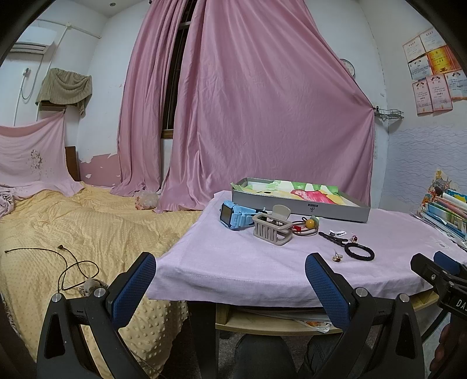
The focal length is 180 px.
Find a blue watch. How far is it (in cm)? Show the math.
Position in the image: (233, 215)
Edge pixels: (233, 230), (241, 206)
Span in the image = sqrt((241 - 233)**2 + (230 - 206)**2) = 25 px
Physical span ~ 4.0 cm
Depth = focal length * physical span / span in the image = 180 * 4.0 / 25 = 28.8 cm
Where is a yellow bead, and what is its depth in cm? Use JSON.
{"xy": [310, 224], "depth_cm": 31.0}
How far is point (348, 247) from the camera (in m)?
0.241
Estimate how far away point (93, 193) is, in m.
1.431
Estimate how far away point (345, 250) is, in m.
0.231
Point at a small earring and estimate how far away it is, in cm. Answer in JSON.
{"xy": [338, 257], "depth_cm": 20.7}
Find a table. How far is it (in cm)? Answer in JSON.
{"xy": [263, 262], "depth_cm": 20.3}
